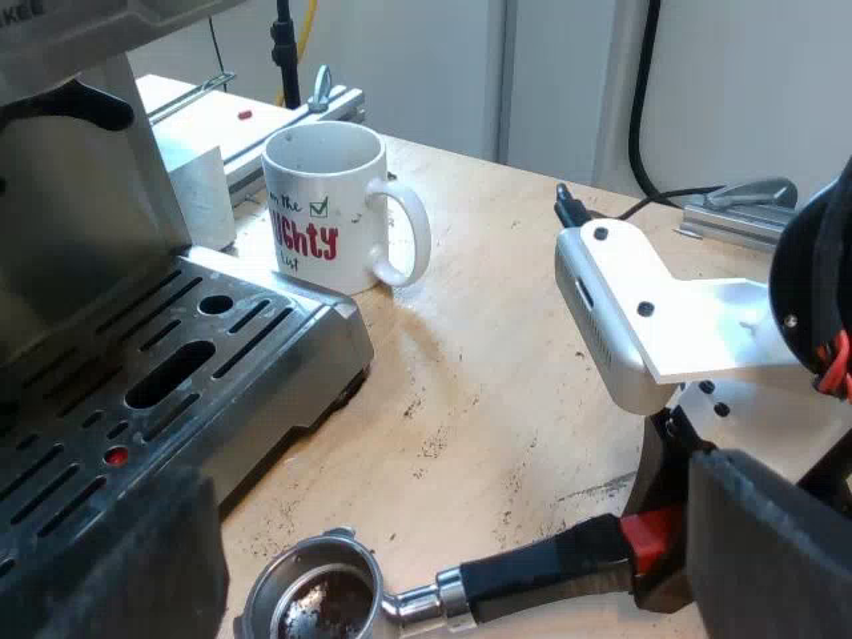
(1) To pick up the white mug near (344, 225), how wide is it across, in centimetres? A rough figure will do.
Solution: 10 centimetres wide.
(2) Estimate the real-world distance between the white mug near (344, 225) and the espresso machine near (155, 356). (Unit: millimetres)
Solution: It comes to 158 millimetres.
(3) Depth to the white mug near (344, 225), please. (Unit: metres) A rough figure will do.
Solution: 0.53 metres, roughly.
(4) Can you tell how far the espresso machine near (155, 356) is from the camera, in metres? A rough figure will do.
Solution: About 0.42 metres.
